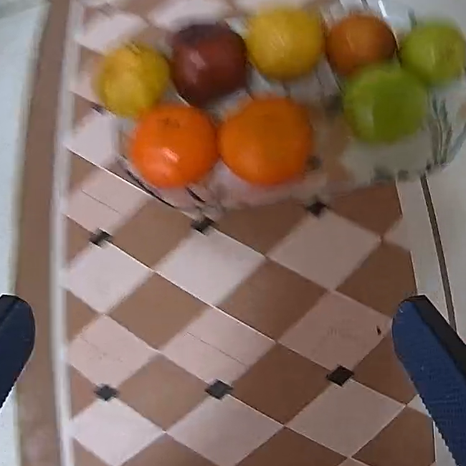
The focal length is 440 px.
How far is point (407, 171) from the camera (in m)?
0.279
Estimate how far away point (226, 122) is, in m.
0.290
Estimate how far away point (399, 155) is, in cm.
29.3
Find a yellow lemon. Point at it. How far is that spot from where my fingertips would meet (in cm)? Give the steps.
Where the fingertips would meet: at (210, 284), depth ≈ 13.1 cm
Yellow lemon: at (285, 37), depth ≈ 29.8 cm
Ahead = object depth - fingertip depth = 29.8 - 13.1 = 16.7 cm
Right of the fingertips ≈ 5.3 cm
Down from the fingertips ≈ -12.8 cm
Total distance = √(ahead² + right² + down²) = √(16.7² + 5.3² + (-12.8)²) = 21.7 cm
